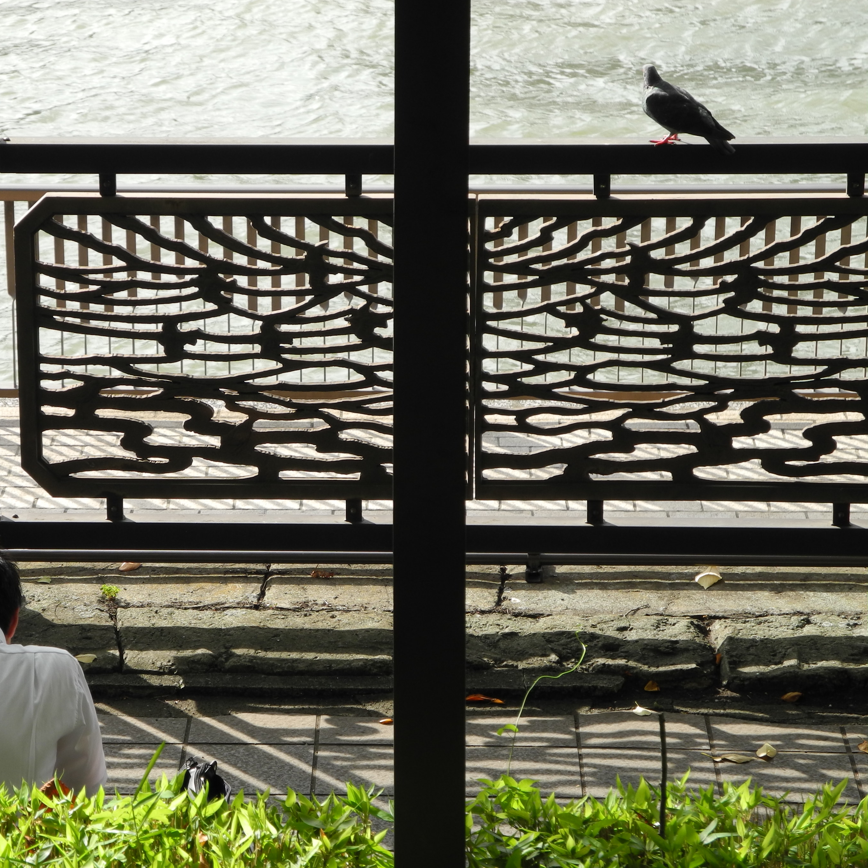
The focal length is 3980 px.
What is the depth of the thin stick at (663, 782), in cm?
721.9
